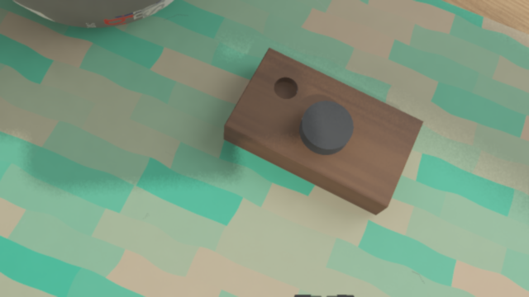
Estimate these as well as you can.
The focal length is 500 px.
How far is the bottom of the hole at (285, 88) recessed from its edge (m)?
0.004m
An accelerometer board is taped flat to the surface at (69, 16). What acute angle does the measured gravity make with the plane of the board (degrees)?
15°
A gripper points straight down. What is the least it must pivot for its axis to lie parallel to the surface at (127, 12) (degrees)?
16°
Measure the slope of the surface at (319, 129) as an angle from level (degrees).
0°
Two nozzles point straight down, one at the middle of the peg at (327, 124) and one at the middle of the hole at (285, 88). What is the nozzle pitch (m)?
0.024m
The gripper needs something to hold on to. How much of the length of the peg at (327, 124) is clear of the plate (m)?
0.007m
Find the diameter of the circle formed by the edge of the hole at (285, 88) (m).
0.010m
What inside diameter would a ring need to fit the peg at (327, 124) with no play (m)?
0.021m
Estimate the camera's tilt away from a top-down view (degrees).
20°
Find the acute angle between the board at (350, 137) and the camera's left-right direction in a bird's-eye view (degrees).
26°
